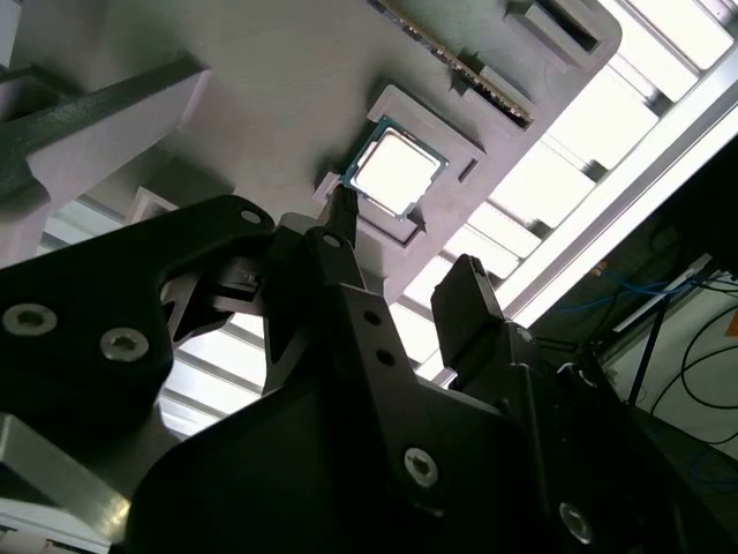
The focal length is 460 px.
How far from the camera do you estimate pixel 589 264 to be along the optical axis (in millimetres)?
260

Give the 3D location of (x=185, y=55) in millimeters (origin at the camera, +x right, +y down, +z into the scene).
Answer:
(-80, -96, 199)

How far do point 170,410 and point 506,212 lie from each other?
0.272 m

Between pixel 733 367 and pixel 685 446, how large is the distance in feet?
1.413

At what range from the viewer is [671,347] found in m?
1.225

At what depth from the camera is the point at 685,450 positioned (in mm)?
1561

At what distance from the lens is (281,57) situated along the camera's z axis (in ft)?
0.651

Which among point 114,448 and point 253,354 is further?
point 253,354

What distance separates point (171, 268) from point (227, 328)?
216 mm

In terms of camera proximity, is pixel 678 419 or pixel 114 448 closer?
pixel 114 448

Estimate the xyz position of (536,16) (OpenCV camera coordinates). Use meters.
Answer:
(0.063, -0.096, 0.168)

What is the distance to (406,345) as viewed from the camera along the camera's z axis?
29.6cm

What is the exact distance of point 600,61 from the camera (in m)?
0.195

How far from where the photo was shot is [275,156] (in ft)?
0.729

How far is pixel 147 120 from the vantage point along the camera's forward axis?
16.5 centimetres

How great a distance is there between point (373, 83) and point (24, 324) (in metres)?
0.176

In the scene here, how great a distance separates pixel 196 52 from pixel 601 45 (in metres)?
0.167

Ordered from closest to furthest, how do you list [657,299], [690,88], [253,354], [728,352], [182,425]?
[690,88] < [253,354] < [182,425] < [657,299] < [728,352]

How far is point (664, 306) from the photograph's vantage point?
1064mm

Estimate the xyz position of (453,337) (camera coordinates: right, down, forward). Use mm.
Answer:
(26, 19, 139)

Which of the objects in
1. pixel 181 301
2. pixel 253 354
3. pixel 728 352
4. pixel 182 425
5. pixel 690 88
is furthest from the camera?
pixel 728 352
